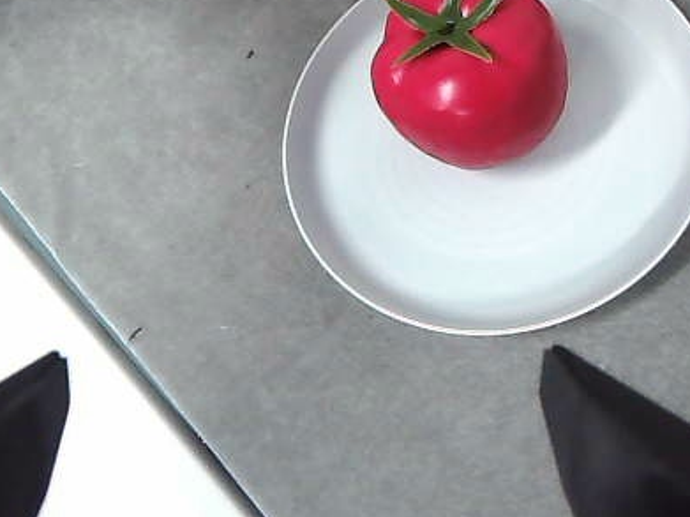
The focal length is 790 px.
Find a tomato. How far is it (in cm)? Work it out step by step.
Location: (470, 80)
Endpoints: (384, 115), (553, 23)
Size in the image = √((553 − 384)² + (115 − 23)²) = 192 px
Real size ≈ 7.5 cm
Distance from the camera = focal length × real size ÷ size in the image = 790 × 7.5 ÷ 192 = 30.9 cm
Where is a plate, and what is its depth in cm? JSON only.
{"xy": [521, 246], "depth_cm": 33.7}
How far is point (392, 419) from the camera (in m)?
0.333
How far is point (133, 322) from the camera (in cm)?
39.7
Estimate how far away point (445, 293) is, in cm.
34.0
